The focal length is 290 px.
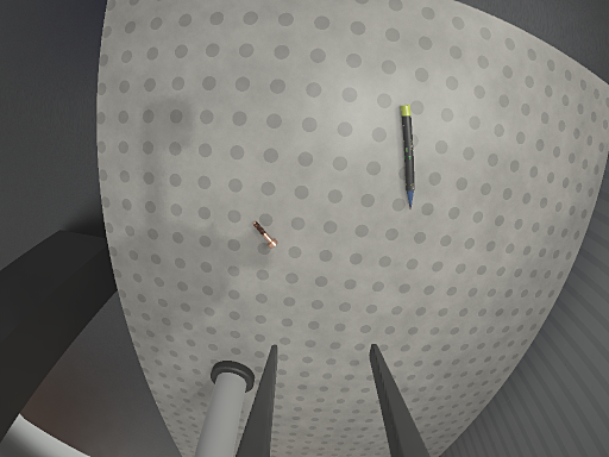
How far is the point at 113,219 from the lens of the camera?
0.411m

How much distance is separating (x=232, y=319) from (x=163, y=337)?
0.168m

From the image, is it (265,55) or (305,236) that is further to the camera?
(305,236)

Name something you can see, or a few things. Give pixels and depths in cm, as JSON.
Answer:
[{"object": "marker", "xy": [408, 151], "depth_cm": 35.1}, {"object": "bolt", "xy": [265, 236], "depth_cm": 40.3}]

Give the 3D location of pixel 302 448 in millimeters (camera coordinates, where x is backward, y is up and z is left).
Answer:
(-671, -622, 5)

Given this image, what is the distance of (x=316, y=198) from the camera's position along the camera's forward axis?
1.285 ft

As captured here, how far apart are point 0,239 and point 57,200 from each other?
811 millimetres

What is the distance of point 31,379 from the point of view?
1.849 feet

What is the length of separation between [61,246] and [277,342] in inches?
44.82

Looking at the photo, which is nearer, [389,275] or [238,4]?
[238,4]

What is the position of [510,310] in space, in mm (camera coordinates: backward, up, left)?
(-466, -161, -409)

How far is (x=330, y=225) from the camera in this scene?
40.6 cm

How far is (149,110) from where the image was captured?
0.346 m

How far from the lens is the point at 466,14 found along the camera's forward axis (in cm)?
28.1

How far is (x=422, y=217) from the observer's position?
39.8 centimetres

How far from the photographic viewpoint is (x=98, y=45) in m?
0.798

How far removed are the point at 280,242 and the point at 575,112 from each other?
1.784ft

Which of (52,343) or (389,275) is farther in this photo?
(52,343)
